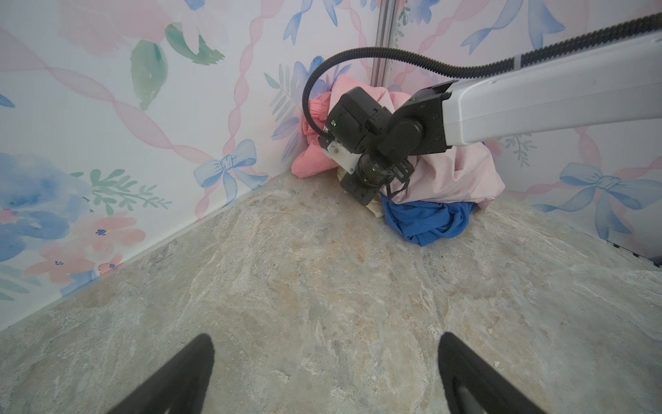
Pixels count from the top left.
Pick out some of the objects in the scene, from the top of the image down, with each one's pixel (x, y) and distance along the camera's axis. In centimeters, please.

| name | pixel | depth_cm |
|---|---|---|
| light pink cloth | [467, 173] | 39.8 |
| blue cloth | [422, 223] | 43.3 |

